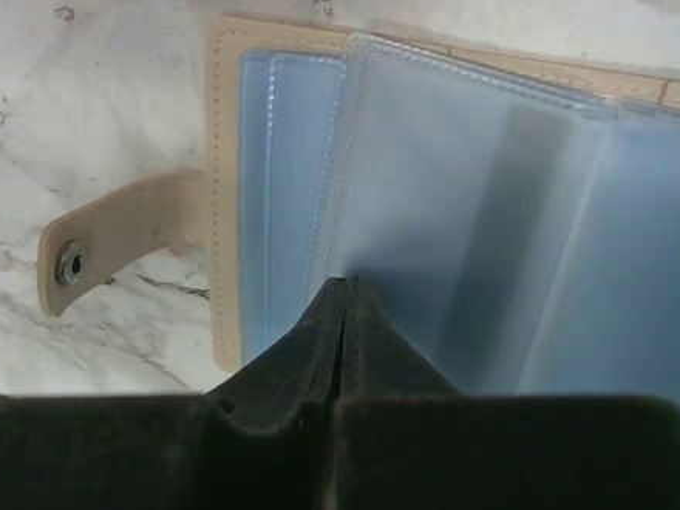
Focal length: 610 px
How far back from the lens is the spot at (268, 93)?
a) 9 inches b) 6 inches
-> b)
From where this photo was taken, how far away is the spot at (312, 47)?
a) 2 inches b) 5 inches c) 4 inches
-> b)
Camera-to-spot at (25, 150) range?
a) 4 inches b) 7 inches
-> b)
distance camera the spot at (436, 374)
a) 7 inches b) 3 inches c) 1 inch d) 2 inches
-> b)
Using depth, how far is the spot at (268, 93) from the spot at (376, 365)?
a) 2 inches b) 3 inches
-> b)
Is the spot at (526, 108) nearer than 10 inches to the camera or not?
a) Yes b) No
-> a)
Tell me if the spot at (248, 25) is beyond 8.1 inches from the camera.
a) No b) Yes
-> a)
